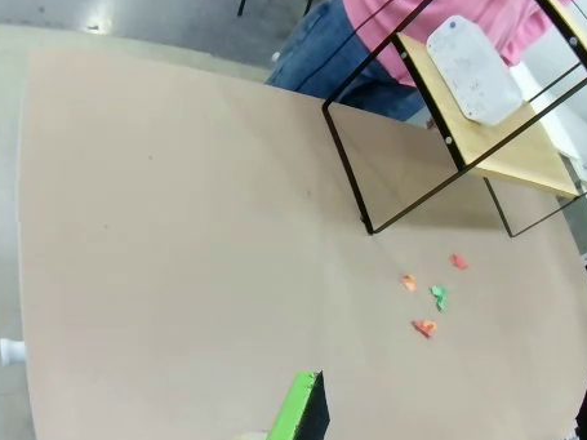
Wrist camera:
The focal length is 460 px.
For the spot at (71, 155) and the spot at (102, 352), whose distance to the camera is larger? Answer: The spot at (71, 155)
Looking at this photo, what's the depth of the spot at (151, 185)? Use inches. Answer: Around 20.0 inches
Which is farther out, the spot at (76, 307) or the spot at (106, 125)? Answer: The spot at (106, 125)
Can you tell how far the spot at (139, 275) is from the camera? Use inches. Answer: Around 17.1 inches
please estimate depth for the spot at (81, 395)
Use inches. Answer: Around 12.7 inches
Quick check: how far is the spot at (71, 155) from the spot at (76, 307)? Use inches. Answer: Around 6.7 inches
